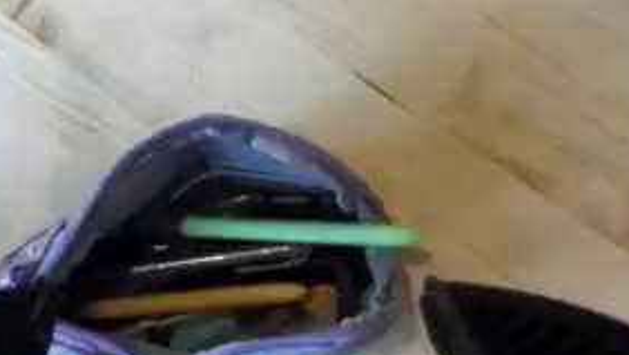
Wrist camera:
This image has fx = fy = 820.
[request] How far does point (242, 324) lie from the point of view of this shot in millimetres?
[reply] 400
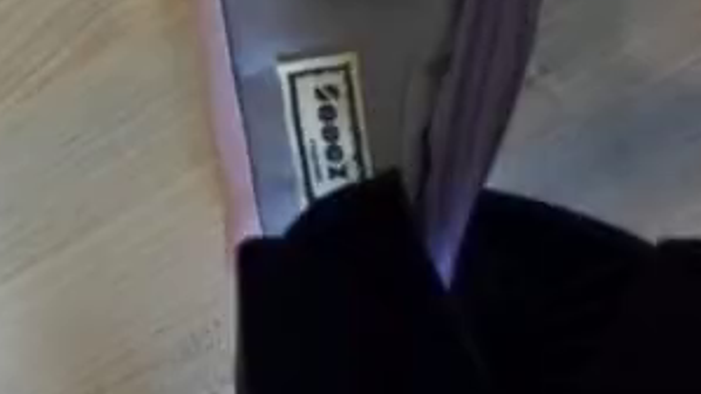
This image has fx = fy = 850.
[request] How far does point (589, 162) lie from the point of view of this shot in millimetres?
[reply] 274
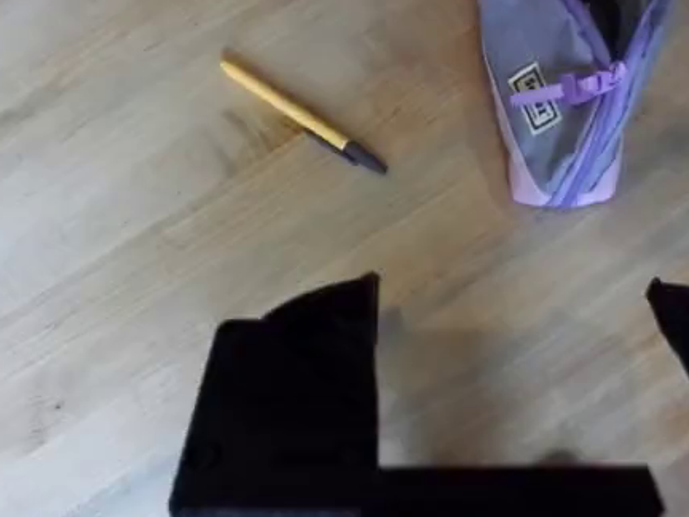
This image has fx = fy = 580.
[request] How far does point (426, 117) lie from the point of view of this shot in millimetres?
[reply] 415
